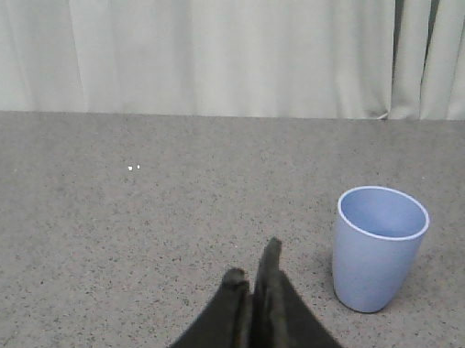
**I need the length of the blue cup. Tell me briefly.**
11.8 cm end to end.

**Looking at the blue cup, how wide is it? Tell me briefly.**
Somewhere near 7.0 cm.

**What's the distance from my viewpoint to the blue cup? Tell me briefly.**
43.9 cm.

